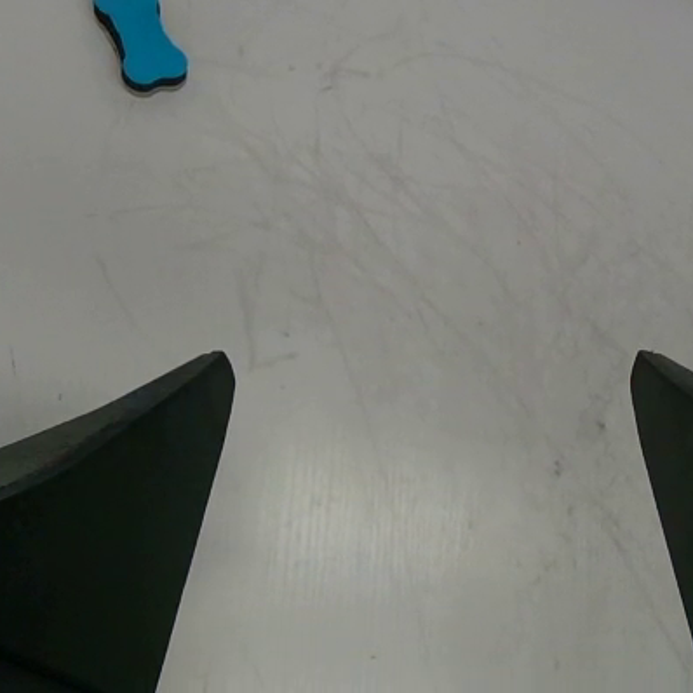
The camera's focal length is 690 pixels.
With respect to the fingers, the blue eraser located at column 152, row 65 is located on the left.
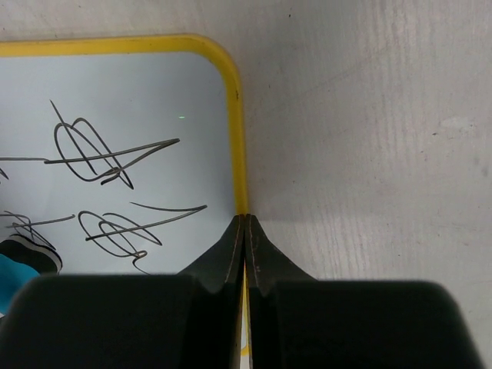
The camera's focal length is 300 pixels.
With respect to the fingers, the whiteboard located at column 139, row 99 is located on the left.
